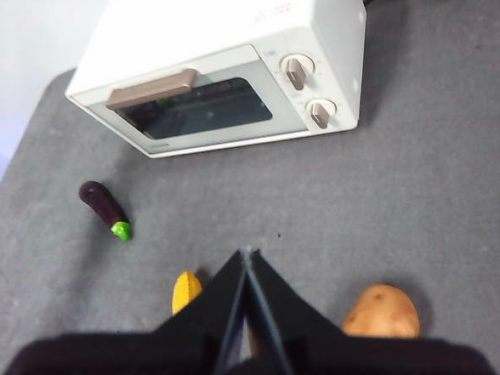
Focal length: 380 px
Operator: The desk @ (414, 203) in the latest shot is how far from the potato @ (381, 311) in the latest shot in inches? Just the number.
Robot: 5.6
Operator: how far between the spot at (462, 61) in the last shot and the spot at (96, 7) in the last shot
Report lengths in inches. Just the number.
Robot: 30.6
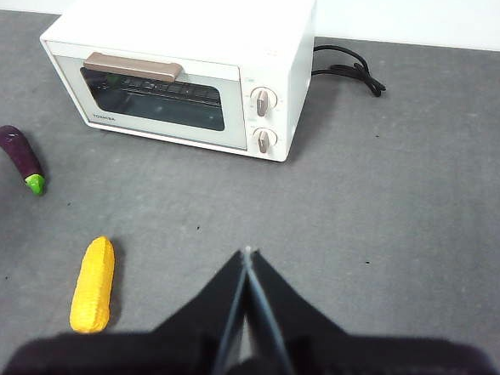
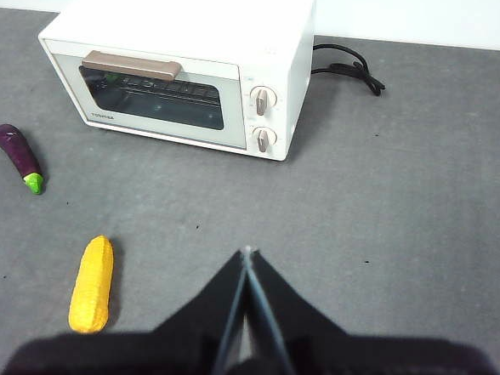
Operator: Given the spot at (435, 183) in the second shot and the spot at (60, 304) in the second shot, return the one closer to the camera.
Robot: spot at (60, 304) in the second shot
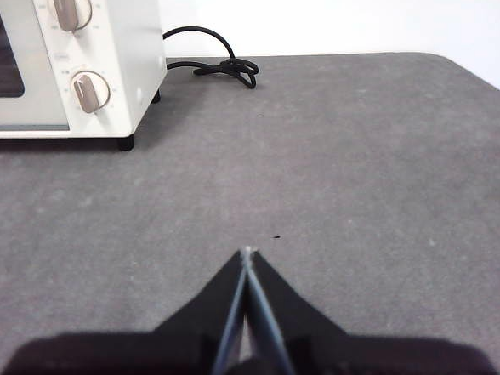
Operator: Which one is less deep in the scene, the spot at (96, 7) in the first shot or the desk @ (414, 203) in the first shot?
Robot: desk @ (414, 203) in the first shot
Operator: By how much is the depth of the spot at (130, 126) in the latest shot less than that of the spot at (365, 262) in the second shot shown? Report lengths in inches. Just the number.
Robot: 5.3
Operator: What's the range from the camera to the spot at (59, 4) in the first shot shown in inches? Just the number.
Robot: 34.7
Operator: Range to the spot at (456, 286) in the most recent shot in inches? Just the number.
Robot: 10.8
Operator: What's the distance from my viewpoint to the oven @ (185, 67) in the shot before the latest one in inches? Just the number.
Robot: 20.0
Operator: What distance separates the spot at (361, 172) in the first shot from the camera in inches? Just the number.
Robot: 19.2
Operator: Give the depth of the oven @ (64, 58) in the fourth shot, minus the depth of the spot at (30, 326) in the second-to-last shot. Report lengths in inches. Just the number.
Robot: -5.5
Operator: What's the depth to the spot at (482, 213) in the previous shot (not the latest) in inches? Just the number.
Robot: 22.5
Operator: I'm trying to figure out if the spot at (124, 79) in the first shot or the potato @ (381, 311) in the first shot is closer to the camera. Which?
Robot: potato @ (381, 311) in the first shot
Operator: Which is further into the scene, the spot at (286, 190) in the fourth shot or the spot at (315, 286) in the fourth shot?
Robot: spot at (286, 190) in the fourth shot
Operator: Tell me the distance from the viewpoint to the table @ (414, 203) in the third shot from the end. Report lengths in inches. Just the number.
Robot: 23.2
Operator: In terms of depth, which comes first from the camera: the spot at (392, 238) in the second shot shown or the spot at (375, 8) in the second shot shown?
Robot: spot at (392, 238) in the second shot shown
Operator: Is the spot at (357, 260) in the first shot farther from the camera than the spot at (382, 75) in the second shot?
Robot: no
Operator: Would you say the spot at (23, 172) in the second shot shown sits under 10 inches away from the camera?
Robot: no
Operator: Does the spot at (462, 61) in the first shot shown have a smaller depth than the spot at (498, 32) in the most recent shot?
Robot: yes
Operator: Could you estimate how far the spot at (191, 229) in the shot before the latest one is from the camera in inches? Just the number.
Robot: 22.6
